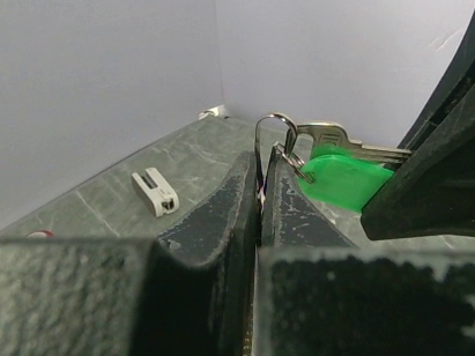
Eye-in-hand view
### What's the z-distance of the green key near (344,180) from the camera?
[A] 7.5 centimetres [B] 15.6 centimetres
[B]

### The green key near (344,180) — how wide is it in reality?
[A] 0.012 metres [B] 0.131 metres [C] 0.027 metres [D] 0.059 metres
[C]

